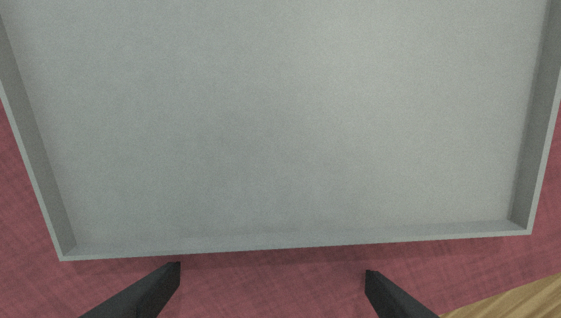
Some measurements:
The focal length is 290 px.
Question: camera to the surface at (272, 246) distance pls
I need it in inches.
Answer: 4.7

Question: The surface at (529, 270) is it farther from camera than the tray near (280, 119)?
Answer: Yep

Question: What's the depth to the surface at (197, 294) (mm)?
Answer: 142

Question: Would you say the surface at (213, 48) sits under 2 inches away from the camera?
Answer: Nope

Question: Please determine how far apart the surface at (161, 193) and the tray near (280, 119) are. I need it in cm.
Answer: 5.9

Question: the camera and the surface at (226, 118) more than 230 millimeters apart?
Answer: Nope

